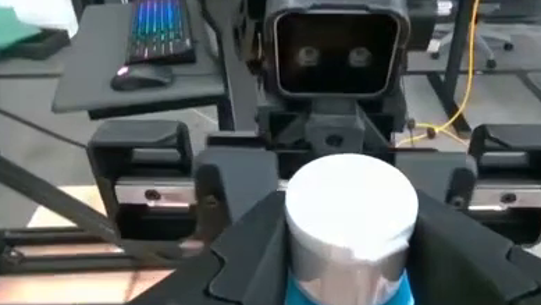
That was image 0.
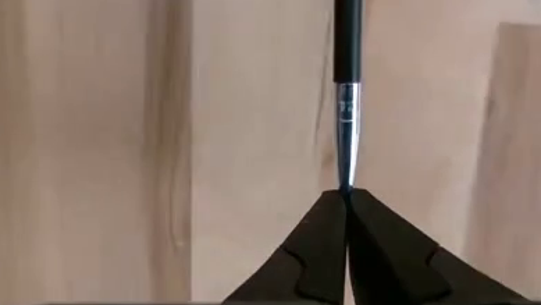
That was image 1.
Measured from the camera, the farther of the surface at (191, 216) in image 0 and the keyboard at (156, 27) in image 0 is the keyboard at (156, 27) in image 0.
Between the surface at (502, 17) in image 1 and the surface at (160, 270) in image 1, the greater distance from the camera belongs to the surface at (160, 270) in image 1.
